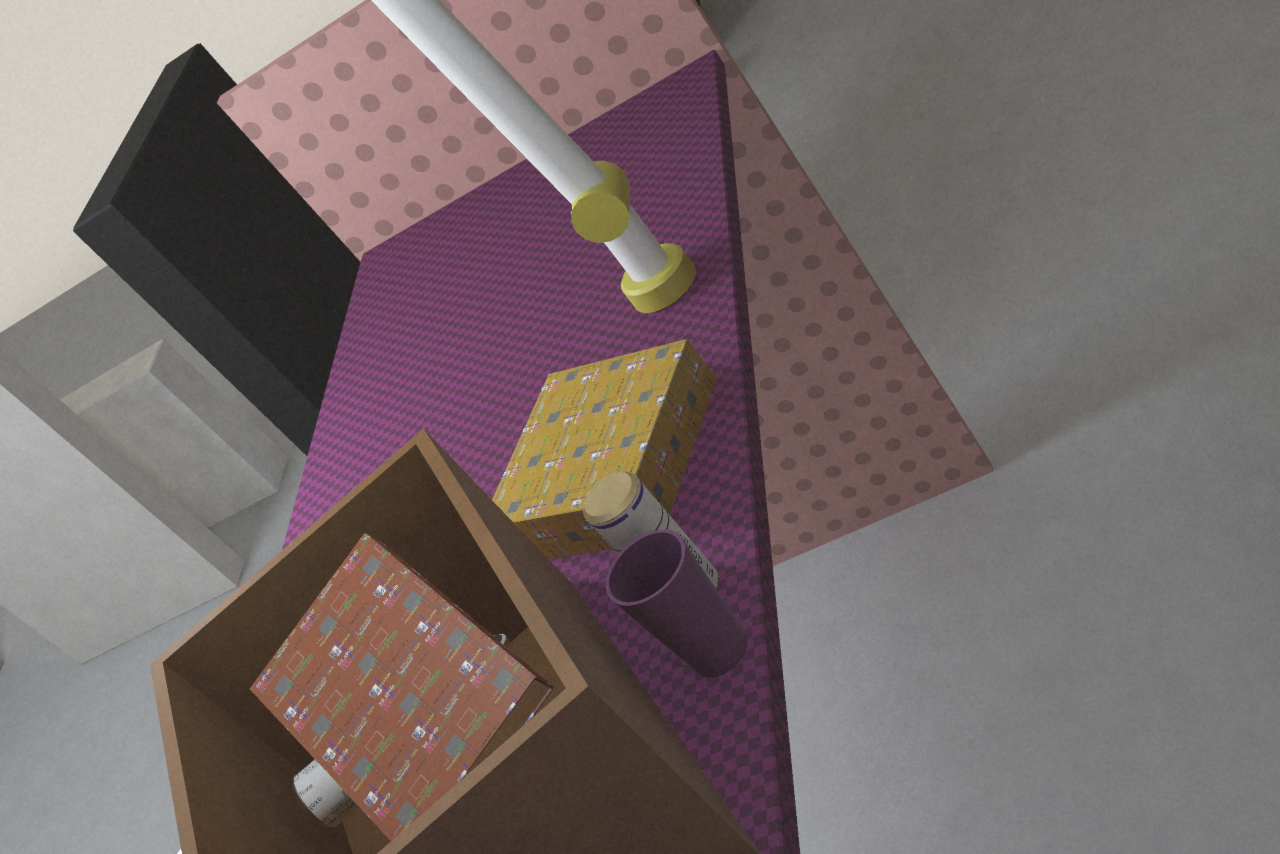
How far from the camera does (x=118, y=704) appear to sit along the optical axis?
11.781 ft

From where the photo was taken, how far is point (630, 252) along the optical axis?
153.0 centimetres

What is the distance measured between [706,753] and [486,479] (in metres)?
0.527

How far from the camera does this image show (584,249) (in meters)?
1.763

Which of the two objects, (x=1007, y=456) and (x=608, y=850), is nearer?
(x=608, y=850)

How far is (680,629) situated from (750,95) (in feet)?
3.600

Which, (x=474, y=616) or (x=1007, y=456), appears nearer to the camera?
(x=474, y=616)

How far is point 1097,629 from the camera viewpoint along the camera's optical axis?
6.904ft

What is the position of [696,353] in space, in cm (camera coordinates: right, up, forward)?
(5.5, 7.1, 139.1)

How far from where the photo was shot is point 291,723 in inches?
41.09

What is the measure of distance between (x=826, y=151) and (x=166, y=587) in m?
1.983

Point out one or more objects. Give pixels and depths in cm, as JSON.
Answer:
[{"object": "cup", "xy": [678, 603], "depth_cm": 107.6}]

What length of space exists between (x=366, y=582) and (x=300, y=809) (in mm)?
261

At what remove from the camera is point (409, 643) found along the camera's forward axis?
102.3 centimetres

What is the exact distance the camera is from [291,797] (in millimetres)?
1209

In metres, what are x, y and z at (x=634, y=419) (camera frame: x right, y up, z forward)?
(-0.005, 0.007, 1.339)

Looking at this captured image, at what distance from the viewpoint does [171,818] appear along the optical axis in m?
3.119
